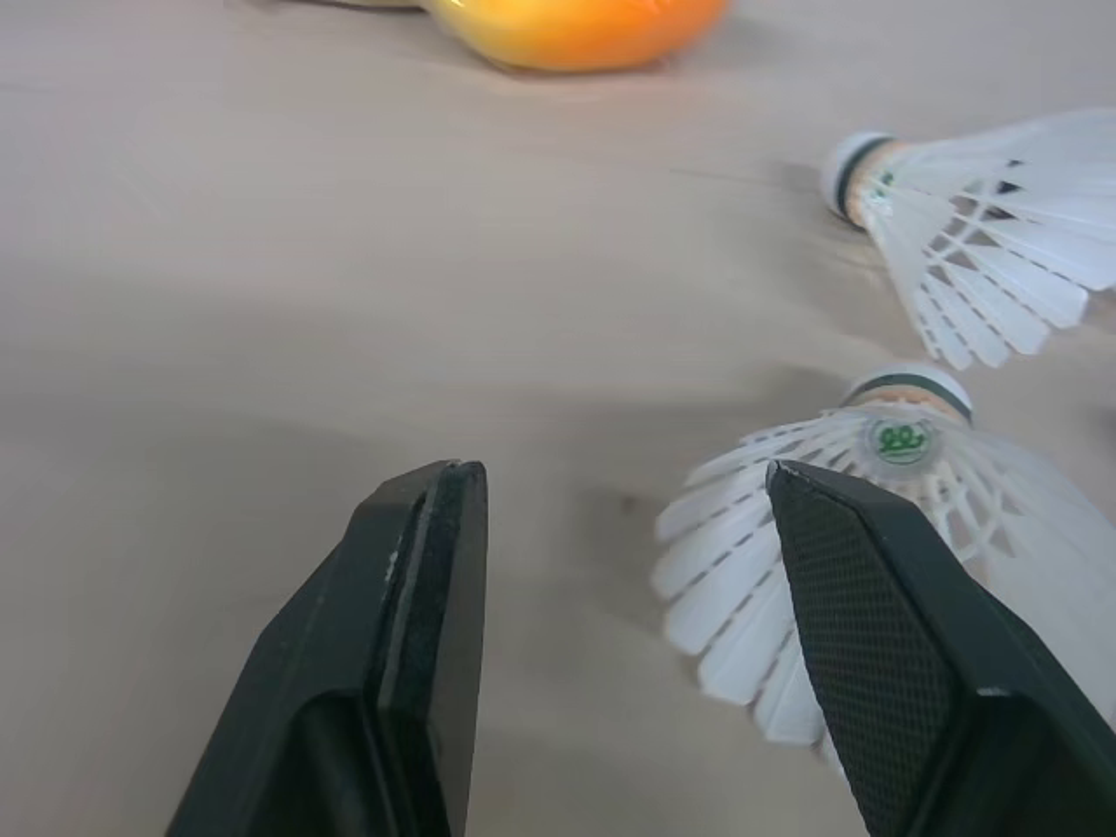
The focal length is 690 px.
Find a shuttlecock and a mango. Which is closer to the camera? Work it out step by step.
Shuttlecock: pixel (729, 567), depth: about 12.3 cm
Mango: pixel (576, 27), depth: about 24.4 cm
Compare the depths: 12.3 < 24.4
Answer: shuttlecock
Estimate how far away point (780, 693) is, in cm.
10.5
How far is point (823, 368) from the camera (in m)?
0.158
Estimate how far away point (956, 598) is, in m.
0.065
